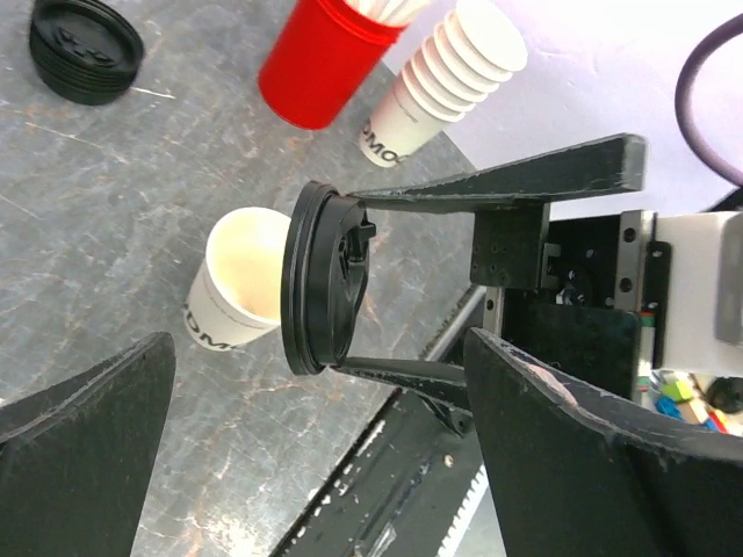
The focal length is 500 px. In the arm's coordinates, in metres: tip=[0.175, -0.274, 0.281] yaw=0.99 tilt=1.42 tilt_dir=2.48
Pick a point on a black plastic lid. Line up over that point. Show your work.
Black plastic lid: at (331, 231)
Spot straight below the gripper: (140, 472)
Error right in the picture: about 0.020 m
Error up in the picture: about 0.061 m
Picture right, in the arm's axes = (cos(yaw), sin(yaw)) = (cos(0.99), sin(0.99)) = (0.549, 0.836)
Picture up, in the arm's axes = (-sin(yaw), cos(yaw)) = (-0.836, 0.549)
Move = error right * picture right + error up * picture up = 0.020 * (0.549, 0.836) + 0.061 * (-0.836, 0.549) = (-0.040, 0.050) m
Goal = tip + move = (0.175, -0.274) + (-0.040, 0.050) = (0.135, -0.224) m
Length of the move = sqrt((-0.040)^2 + 0.050^2) = 0.064 m
Already lined up (within 0.02 m)? 0.064 >= 0.02, so no
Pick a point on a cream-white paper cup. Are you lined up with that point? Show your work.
Cream-white paper cup: at (231, 310)
Spot straight below the gripper: (140, 472)
Error right in the picture: about 0.024 m
Error up in the picture: about 0.089 m
Picture right, in the arm's axes = (cos(yaw), sin(yaw)) = (cos(0.99), sin(0.99)) = (0.549, 0.836)
Picture up, in the arm's axes = (-sin(yaw), cos(yaw)) = (-0.836, 0.549)
Move = error right * picture right + error up * picture up = 0.024 * (0.549, 0.836) + 0.089 * (-0.836, 0.549) = (-0.061, 0.069) m
Goal = tip + move = (0.175, -0.274) + (-0.061, 0.069) = (0.114, -0.205) m
Length of the move = sqrt((-0.061)^2 + 0.069^2) = 0.092 m
Lined up (within 0.02 m)? 0.092 >= 0.02, so no
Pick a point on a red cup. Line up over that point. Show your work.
Red cup: at (331, 45)
Spot straight below the gripper: (140, 472)
Error right in the picture: about 0.095 m
Error up in the picture: about 0.386 m
Picture right, in the arm's axes = (cos(yaw), sin(yaw)) = (cos(0.99), sin(0.99)) = (0.549, 0.836)
Picture up, in the arm's axes = (-sin(yaw), cos(yaw)) = (-0.836, 0.549)
Move = error right * picture right + error up * picture up = 0.095 * (0.549, 0.836) + 0.386 * (-0.836, 0.549) = (-0.271, 0.291) m
Goal = tip + move = (0.175, -0.274) + (-0.271, 0.291) = (-0.096, 0.017) m
Length of the move = sqrt((-0.271)^2 + 0.291^2) = 0.398 m
Already lined up (within 0.02 m)? 0.398 >= 0.02, so no
